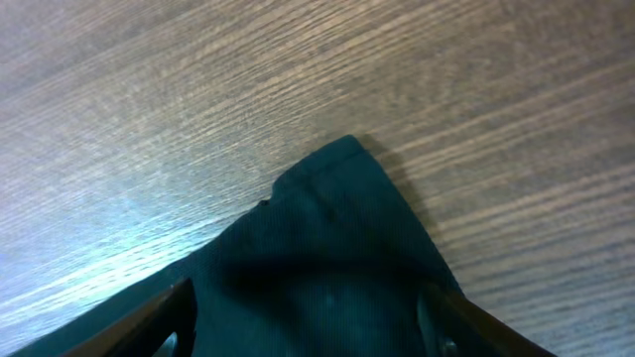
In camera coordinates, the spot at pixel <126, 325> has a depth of 0.064 metres.
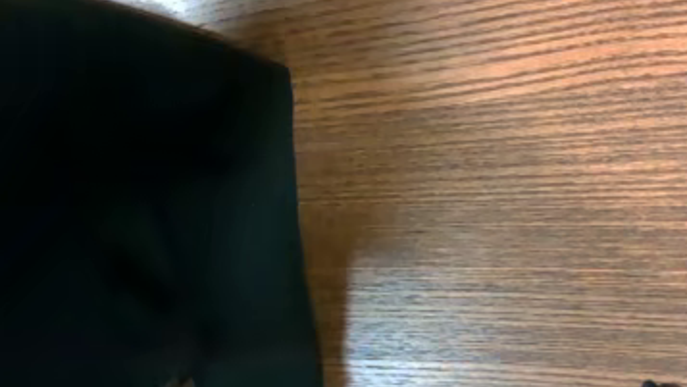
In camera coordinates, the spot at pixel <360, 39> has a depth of 0.189 metres.
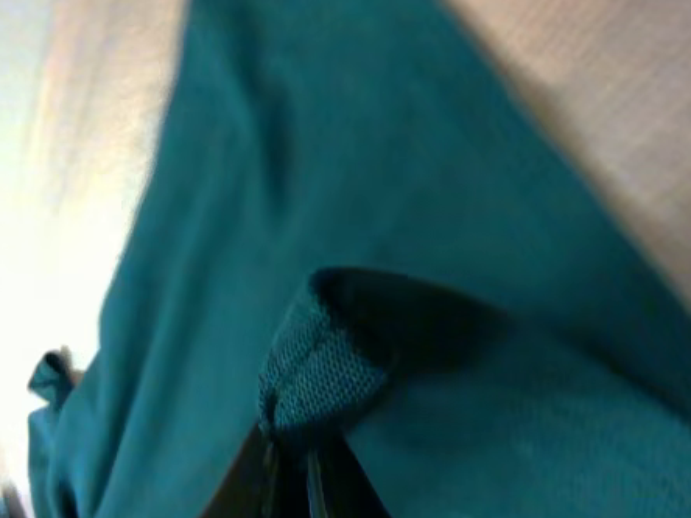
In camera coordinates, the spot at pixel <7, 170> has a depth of 0.470 metres.
